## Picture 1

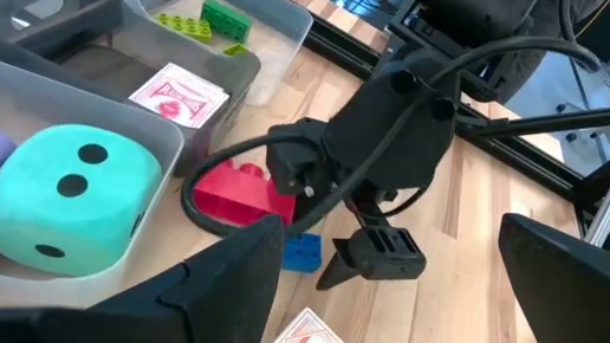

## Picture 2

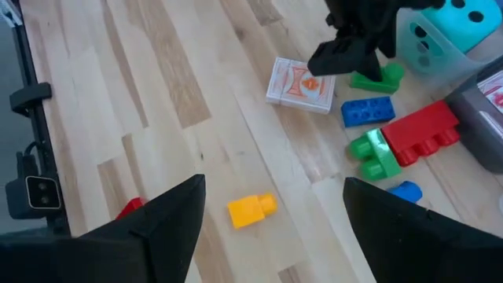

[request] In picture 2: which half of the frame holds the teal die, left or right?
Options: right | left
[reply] right
